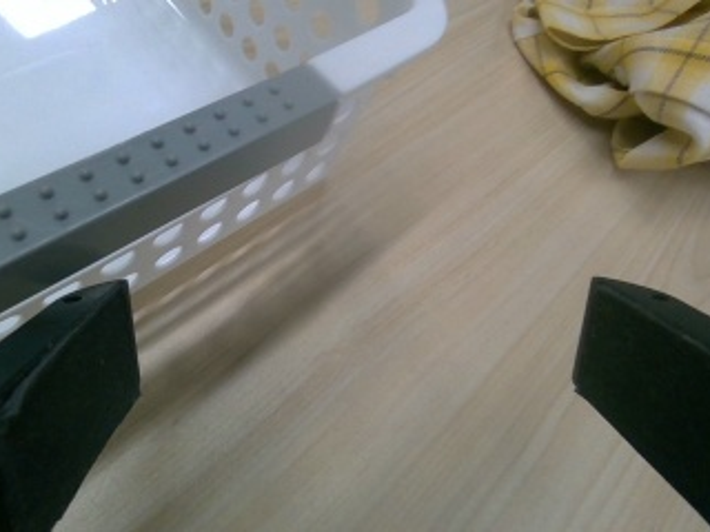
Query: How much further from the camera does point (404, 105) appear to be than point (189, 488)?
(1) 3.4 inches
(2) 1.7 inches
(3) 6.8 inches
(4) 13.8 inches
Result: (1) 3.4 inches
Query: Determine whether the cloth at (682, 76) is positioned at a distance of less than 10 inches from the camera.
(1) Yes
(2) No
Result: (1) Yes
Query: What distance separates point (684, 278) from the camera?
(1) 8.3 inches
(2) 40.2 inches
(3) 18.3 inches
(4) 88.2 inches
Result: (1) 8.3 inches
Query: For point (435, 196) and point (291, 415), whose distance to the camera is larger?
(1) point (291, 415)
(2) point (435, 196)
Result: (2) point (435, 196)
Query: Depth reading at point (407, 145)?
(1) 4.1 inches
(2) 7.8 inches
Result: (2) 7.8 inches
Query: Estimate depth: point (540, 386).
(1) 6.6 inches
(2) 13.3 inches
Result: (1) 6.6 inches
